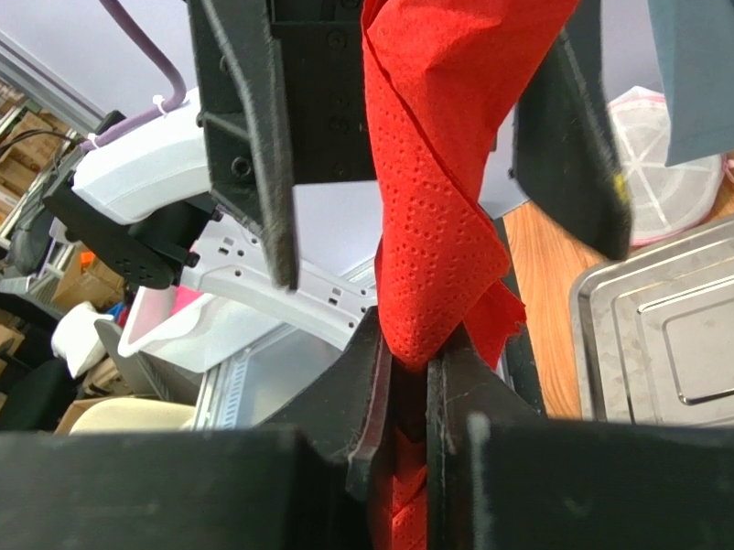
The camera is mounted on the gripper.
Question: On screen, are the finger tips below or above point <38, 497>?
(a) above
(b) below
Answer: a

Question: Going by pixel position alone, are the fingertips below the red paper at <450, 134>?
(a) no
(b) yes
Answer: b

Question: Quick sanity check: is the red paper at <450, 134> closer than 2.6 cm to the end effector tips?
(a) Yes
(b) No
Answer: b

